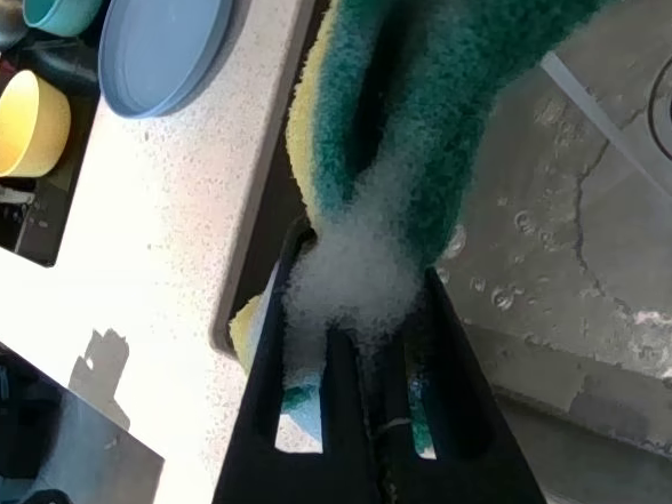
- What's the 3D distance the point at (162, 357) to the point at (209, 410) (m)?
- Approx. 0.082 m
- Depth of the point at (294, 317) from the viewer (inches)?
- Approx. 4.3 in
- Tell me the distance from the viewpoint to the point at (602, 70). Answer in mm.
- Approx. 632 mm
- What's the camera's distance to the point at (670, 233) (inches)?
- Approx. 22.6 in
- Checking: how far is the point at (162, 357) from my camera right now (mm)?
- Approx. 622 mm
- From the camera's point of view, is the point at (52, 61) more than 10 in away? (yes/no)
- Yes
